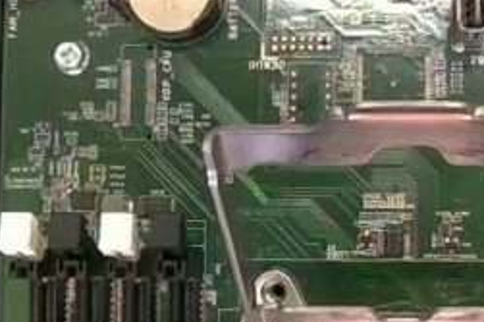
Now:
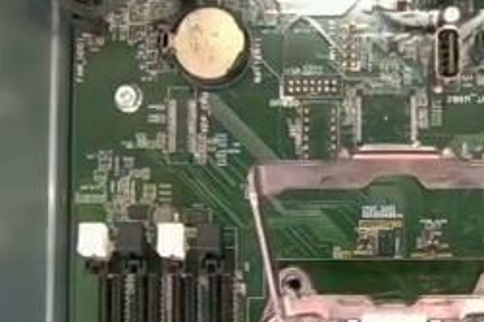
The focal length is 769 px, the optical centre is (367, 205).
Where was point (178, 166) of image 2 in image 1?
[133, 143]
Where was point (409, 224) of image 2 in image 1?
[422, 217]
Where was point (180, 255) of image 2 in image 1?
[129, 254]
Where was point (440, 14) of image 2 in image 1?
out of view
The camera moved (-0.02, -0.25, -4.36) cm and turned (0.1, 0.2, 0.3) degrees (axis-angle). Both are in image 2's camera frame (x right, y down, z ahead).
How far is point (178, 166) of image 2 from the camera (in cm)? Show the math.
In image 1: (133, 143)
Lens distortion: small
Corrected for the turn = (133, 143) rotated by (-0.1, -0.2, -0.3) degrees = (130, 146)
Disparity in x = 130 − 178 = -48 px
Pixels from centre = 130 − 367 = -237 px
Depth = (focal length × move right − pixels from centre × move ahead) ÷ disparity = (769 × (-0.02) − (-237) × (-4.36)) ÷ (-48) = (-15.38 − 1033.32) ÷ (-48) = -1048.7 ÷ (-48) = 21.8 cm
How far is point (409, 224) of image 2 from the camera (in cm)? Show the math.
In image 1: (422, 217)
Lens distortion: small
Corrected for the turn = (422, 217) rotated by (-0.1, -0.2, -0.3) degrees = (419, 218)
Disparity in x = 419 − 409 = 10 px
Pixels from centre = 419 − 367 = 52 px
Depth = (focal length × move right − pixels from centre × move ahead) ÷ disparity = (769 × (-0.02) − 52 × (-4.36)) ÷ 10 = (-15.38 − (-226.72)) ÷ 10 = 211.34 ÷ 10 = 21.1 cm
